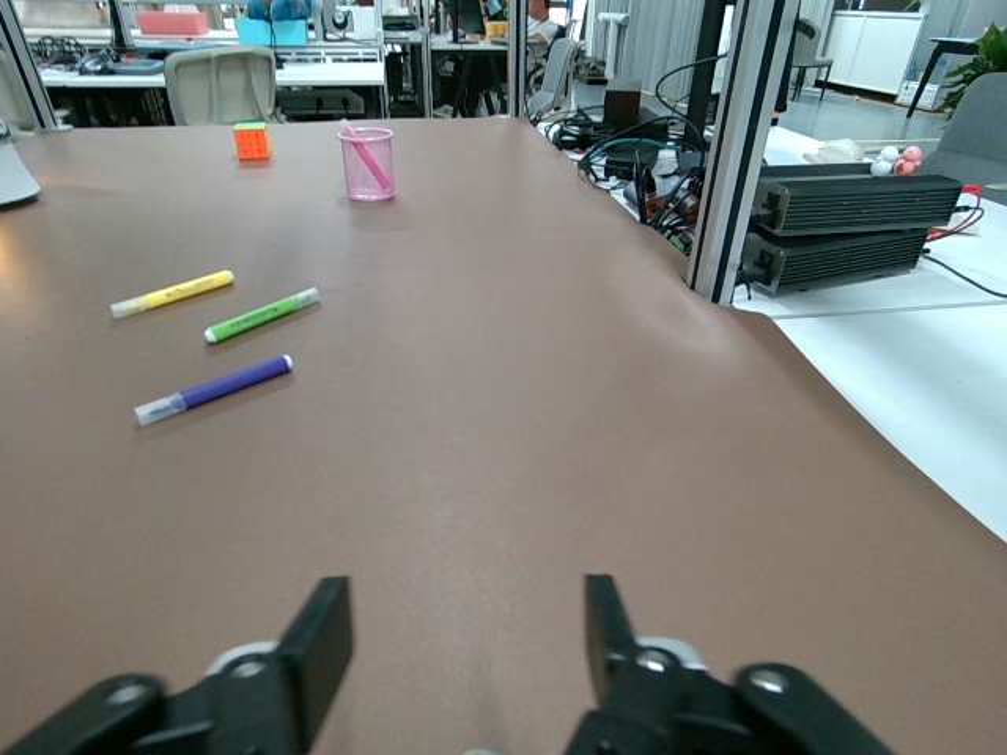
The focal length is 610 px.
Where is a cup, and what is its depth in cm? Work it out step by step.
Location: (368, 165)
Endpoints: (343, 165), (391, 163)
Apparent size = √((391 - 343)² + (165 - 163)²) = 48 px
Real size ≈ 7.7 cm
Depth = focal length · real size / apparent size = 610 · 7.7 / 48 = 97.9 cm
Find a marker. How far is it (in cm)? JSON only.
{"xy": [228, 384], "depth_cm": 51.8}
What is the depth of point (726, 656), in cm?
32.3
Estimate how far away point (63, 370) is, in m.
0.550
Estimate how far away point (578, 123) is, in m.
1.462
